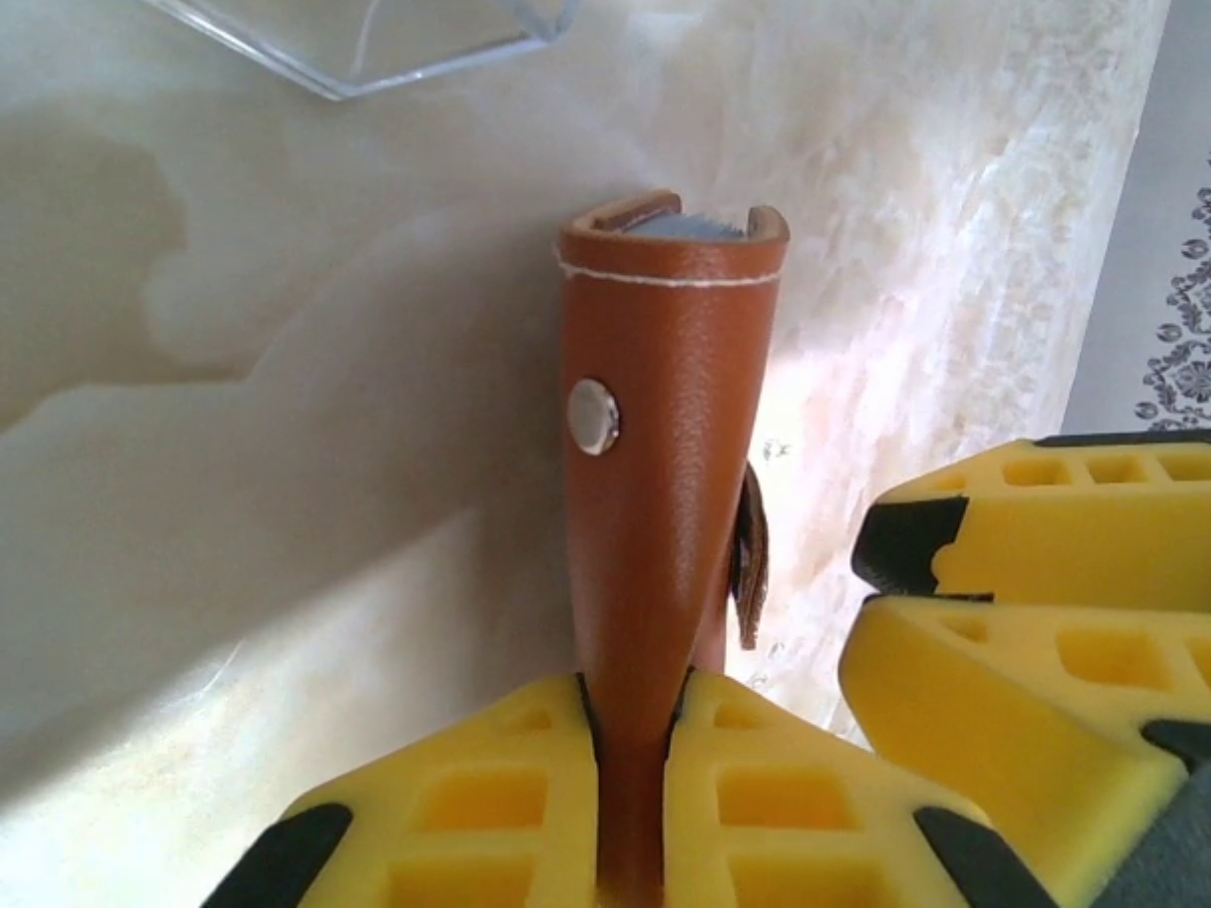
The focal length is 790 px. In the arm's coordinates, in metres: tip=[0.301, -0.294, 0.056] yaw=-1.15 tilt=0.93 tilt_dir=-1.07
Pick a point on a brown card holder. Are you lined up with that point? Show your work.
Brown card holder: at (669, 410)
Where the gripper would land, going straight down: (417, 604)
Error right in the picture: about -0.009 m, ignoring height (the point only appears right of the landing spot because of the viewpoint)
Error up in the picture: about 0.044 m
Picture right, in the arm's axes = (cos(yaw), sin(yaw)) = (cos(-1.15), sin(-1.15)) = (0.408, -0.913)
Picture up, in the arm's axes = (-sin(yaw), cos(yaw)) = (0.913, 0.408)
Move = error right * picture right + error up * picture up = -0.009 * (0.408, -0.913) + 0.044 * (0.913, 0.408) = (0.036, 0.026) m
Goal = tip + move = (0.301, -0.294) + (0.036, 0.026) = (0.337, -0.268) m
Distance to move = sqrt(0.036^2 + 0.026^2) = 0.044 m
Lined up (within 0.02 m)? 0.044 >= 0.02, so no
